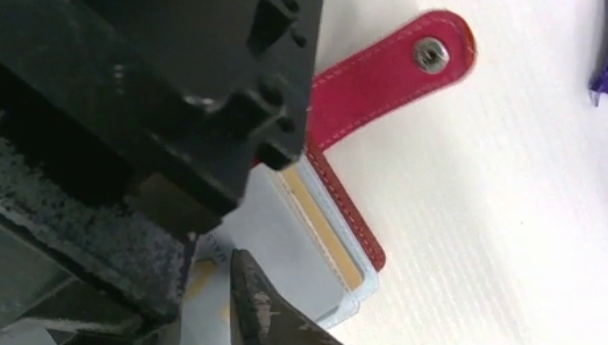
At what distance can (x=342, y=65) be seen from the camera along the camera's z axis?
0.170m

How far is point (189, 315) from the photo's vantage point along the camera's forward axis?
0.493 ft

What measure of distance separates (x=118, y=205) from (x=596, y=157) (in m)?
0.199

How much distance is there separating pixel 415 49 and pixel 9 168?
0.124 metres

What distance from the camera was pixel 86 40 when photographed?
0.147ft

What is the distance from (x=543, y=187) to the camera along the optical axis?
8.34 inches

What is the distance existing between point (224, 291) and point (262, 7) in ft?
0.326

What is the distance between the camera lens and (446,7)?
0.658 feet

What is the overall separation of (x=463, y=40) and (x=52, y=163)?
0.402 feet

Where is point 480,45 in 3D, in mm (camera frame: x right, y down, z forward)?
(58, -42, 205)

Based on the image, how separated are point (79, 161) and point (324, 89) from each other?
0.396 feet

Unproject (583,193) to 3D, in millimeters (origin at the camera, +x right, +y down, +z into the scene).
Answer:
(96, 8, 218)

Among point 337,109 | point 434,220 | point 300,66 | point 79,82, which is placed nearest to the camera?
point 79,82

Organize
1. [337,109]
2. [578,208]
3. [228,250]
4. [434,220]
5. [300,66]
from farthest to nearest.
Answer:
[578,208] → [434,220] → [337,109] → [228,250] → [300,66]

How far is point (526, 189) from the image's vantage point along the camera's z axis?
209 mm

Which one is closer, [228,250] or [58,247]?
[58,247]

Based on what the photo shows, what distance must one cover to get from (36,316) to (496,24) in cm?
17.5

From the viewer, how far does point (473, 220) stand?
202 millimetres

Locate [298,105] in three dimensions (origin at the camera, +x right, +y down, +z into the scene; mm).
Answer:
(-1, -8, 72)

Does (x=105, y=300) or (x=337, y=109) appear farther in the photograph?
(x=337, y=109)

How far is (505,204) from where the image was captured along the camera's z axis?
0.206 m

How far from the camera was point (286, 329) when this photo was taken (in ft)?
0.302

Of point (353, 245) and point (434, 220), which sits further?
point (434, 220)
